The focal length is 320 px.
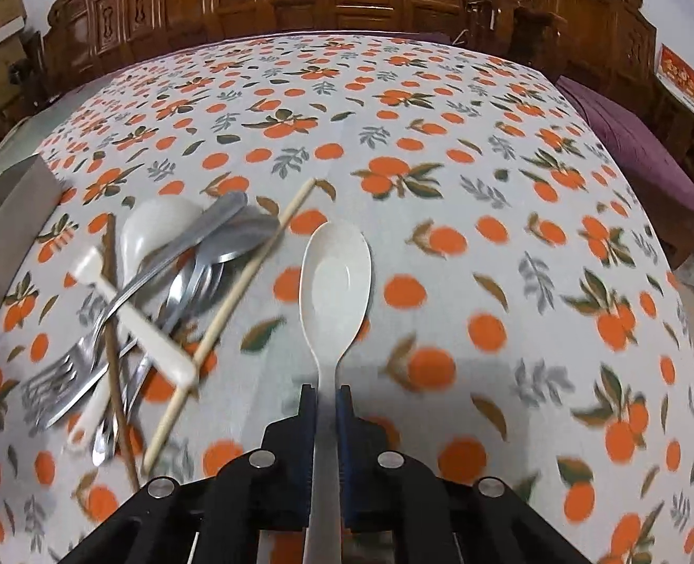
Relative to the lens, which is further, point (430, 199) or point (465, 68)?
point (465, 68)

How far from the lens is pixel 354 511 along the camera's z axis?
62 millimetres

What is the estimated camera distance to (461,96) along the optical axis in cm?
29.9

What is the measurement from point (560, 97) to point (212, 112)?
1.572ft

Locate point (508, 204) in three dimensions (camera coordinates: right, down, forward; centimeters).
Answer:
(11.0, -5.5, 19.8)

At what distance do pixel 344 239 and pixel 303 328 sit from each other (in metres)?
0.053

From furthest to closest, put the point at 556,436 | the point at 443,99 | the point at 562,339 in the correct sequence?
the point at 443,99 > the point at 562,339 > the point at 556,436

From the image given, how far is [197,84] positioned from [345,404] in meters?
0.437

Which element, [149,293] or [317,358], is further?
[149,293]

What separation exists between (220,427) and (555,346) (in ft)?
0.546

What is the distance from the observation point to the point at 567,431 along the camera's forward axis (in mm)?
116

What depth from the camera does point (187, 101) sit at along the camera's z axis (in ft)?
1.011

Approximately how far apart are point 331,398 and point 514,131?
293 millimetres

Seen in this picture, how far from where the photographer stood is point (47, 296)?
0.521ft

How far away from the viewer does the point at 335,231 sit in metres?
0.171

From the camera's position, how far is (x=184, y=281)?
0.151 metres

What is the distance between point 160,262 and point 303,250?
77mm

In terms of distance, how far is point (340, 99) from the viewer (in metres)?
0.280

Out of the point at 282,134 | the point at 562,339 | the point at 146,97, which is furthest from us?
the point at 146,97

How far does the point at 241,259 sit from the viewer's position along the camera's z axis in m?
0.168

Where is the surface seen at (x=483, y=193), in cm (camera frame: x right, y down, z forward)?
(9.3, -6.2, 20.2)

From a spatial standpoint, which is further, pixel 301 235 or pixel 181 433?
pixel 301 235

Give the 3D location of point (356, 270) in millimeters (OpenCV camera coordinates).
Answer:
(5, -5, 159)
